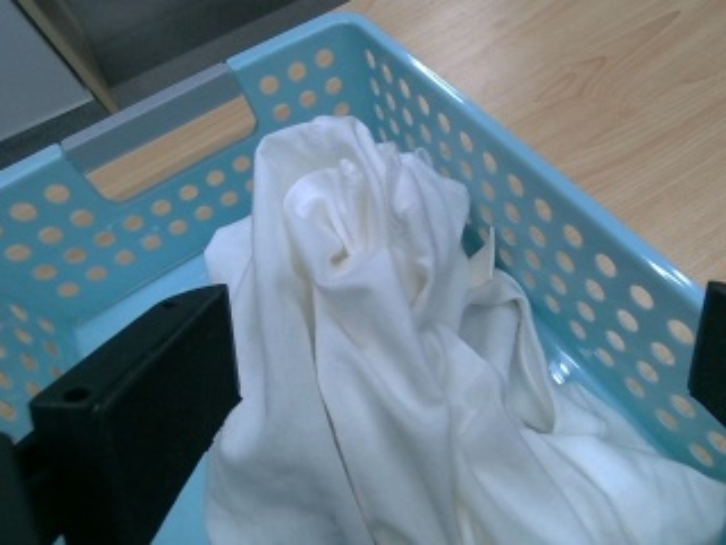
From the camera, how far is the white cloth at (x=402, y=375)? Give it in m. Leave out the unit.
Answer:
0.138
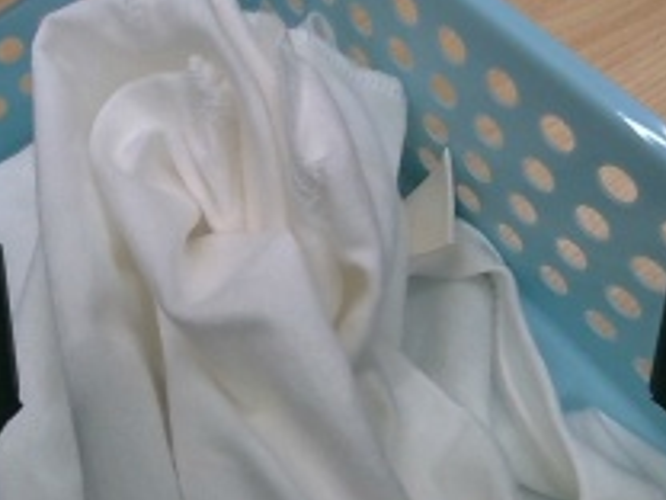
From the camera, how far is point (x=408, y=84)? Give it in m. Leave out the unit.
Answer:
0.176
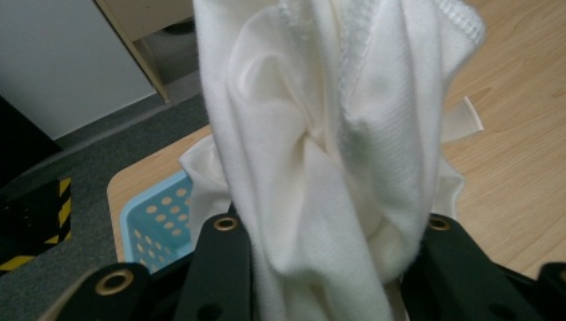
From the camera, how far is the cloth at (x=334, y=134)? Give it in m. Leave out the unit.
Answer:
0.070
